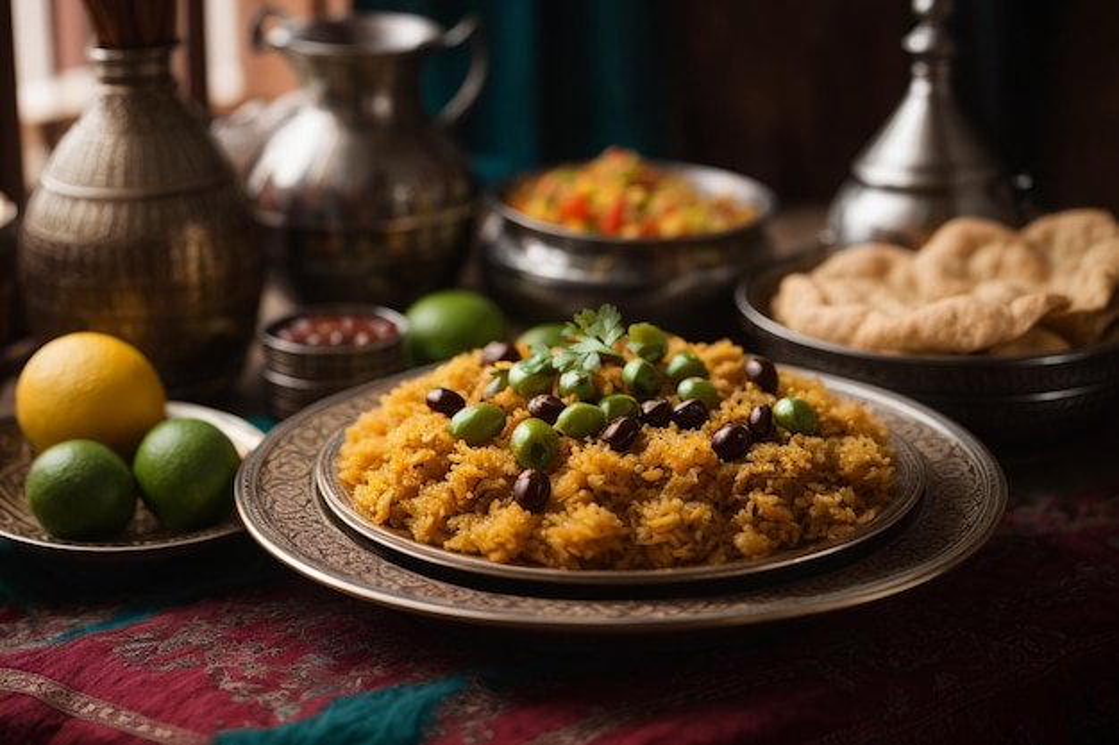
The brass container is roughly 13.0 cm across.
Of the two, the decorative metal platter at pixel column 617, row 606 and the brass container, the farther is the brass container.
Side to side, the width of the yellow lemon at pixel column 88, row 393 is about 7.6 cm.
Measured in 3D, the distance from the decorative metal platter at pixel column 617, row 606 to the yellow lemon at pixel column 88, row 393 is 32.7 cm.
